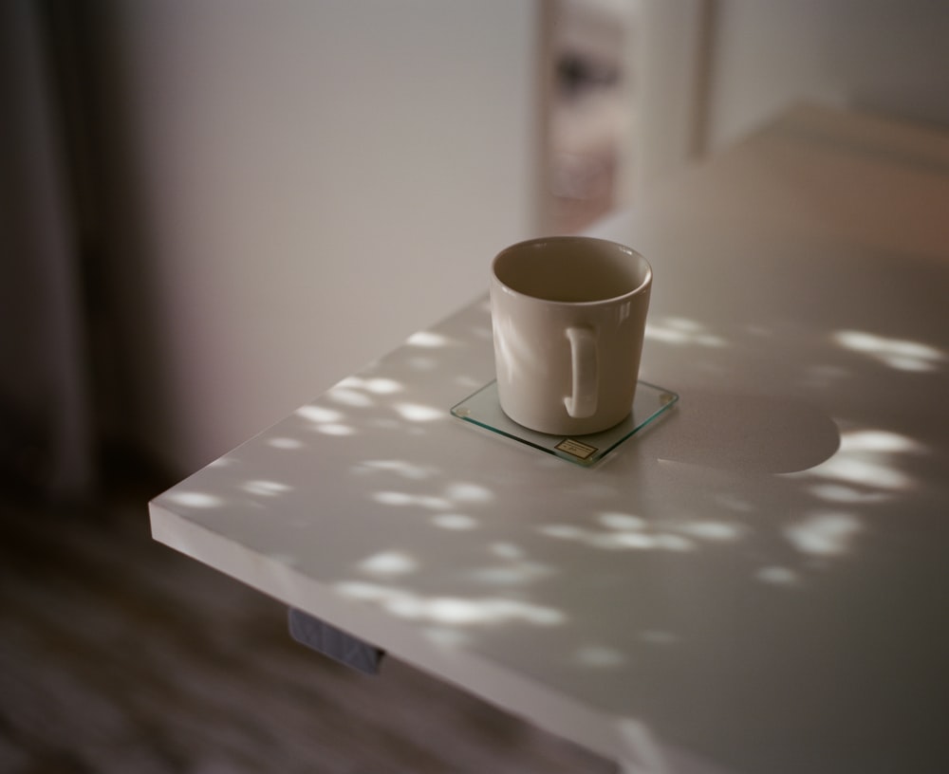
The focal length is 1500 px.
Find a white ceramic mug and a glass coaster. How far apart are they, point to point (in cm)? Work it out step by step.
White ceramic mug: pixel (568, 331), depth ≈ 80.5 cm
Glass coaster: pixel (558, 444), depth ≈ 84.8 cm
Difference across the image ≈ 6.2 cm
Depth difference = 84.8 - 80.5 = 4.3 cm
Total distance = √(difference across the image² + depth difference²) = √(6.2² + 4.3²) = 7.5 cm
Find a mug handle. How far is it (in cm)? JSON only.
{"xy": [582, 373], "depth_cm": 81.1}
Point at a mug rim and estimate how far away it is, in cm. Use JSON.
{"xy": [567, 240], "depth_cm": 89.4}
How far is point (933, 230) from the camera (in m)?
1.13
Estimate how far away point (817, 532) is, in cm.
78.6
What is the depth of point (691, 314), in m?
1.00
